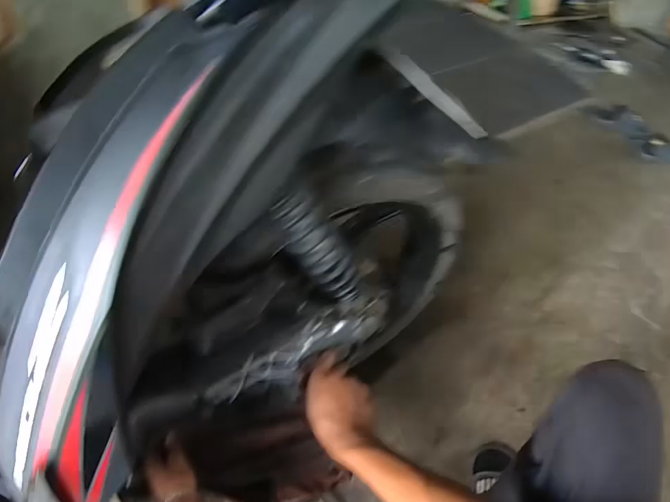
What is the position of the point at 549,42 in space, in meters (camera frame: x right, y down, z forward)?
(0.885, -1.003, 1.581)

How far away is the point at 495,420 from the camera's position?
2.463 ft

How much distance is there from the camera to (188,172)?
23.2cm

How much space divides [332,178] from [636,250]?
2.964 ft

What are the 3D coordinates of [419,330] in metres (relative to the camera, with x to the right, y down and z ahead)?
(0.183, 0.174, 0.895)

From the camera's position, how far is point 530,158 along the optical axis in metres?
1.06

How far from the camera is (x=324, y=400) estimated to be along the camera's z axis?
50.5 cm

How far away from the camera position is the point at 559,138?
111.2 cm

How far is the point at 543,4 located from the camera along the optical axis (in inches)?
65.33

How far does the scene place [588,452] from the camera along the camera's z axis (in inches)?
11.90

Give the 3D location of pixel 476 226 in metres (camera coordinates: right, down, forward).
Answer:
(0.338, -0.062, 0.980)

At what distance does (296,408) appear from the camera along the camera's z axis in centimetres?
57.7

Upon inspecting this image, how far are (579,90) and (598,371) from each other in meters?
1.44

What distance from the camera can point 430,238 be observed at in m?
0.70

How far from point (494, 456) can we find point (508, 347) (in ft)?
0.85

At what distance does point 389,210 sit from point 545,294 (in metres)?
0.47
